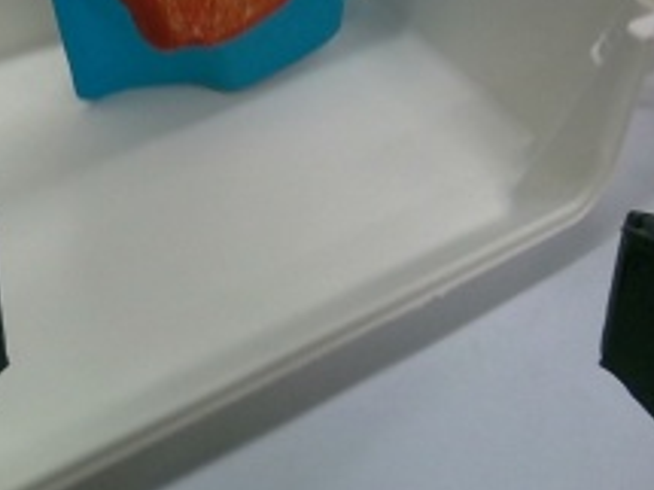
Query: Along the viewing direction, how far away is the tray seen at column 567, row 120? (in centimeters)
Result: 22.7
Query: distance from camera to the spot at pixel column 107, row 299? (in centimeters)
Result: 21.3
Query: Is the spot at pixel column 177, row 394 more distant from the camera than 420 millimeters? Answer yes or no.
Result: No
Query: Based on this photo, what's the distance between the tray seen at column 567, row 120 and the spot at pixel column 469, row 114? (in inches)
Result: 2.4
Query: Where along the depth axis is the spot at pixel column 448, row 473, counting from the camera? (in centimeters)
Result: 19.6
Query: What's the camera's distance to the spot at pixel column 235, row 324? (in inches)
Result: 8.5
